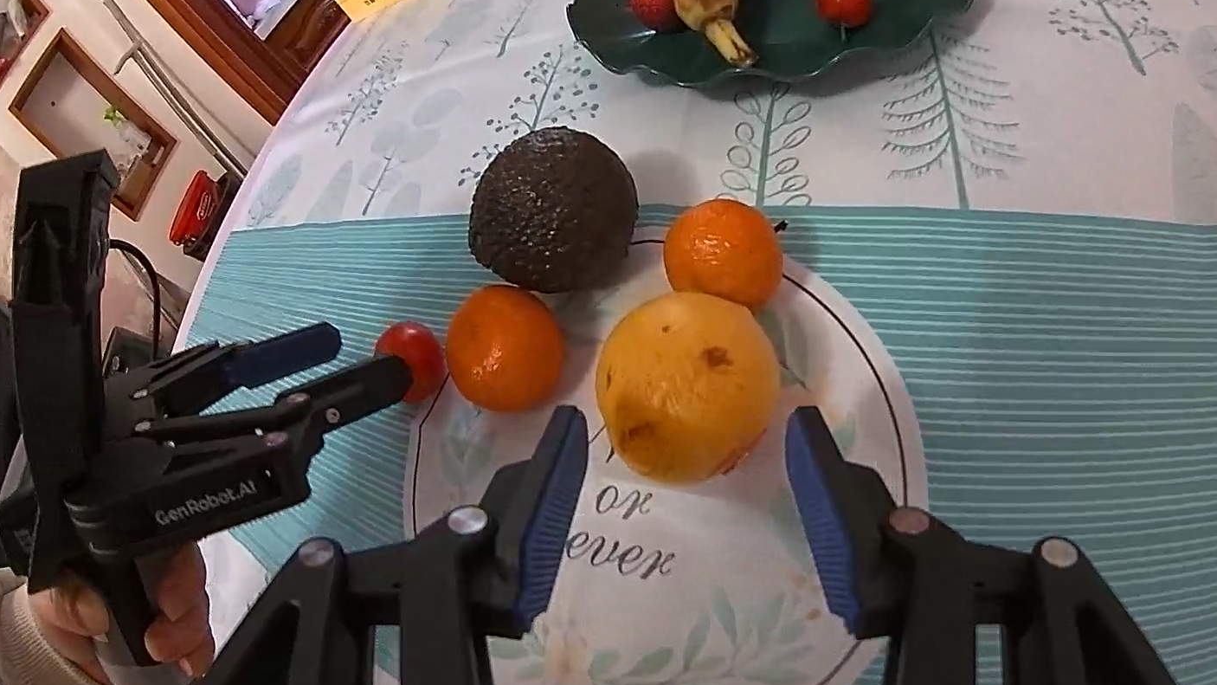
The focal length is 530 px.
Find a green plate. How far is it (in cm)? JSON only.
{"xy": [796, 46], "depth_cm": 23.3}
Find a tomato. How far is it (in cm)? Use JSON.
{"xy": [412, 343], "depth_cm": 19.9}
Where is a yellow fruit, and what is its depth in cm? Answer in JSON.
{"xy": [685, 371], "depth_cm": 13.0}
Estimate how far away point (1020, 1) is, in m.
0.215
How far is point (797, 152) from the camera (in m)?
0.211
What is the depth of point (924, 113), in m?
0.202
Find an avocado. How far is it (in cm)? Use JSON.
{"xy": [556, 206], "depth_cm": 17.0}
